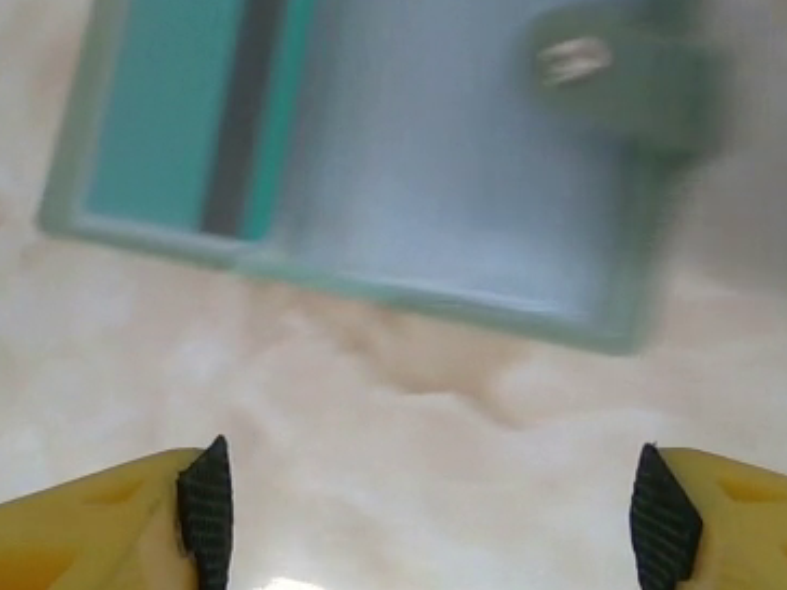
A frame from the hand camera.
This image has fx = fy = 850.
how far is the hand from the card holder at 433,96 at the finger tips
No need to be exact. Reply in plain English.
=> Distance from the fingertips to the card holder at 433,96: 5 inches.
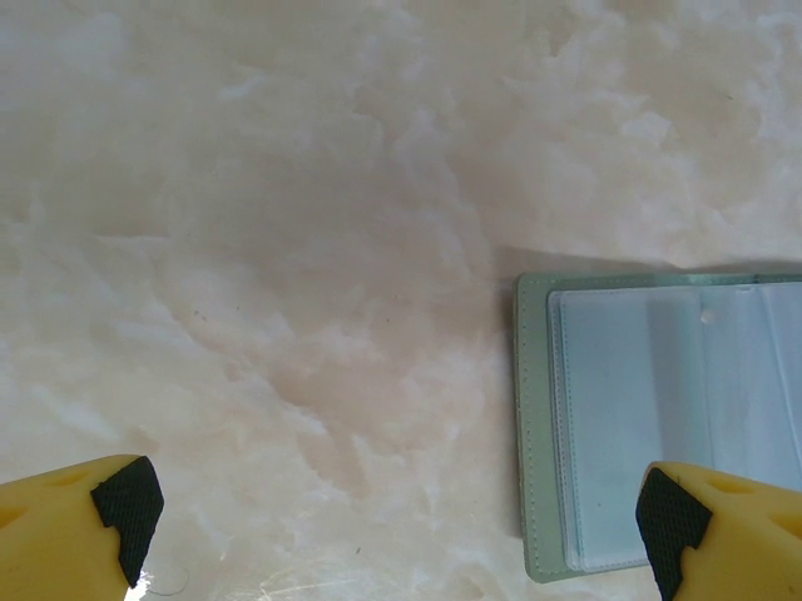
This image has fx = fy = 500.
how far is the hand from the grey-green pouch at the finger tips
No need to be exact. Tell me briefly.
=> Distance from the fingertips to the grey-green pouch: 5 inches.
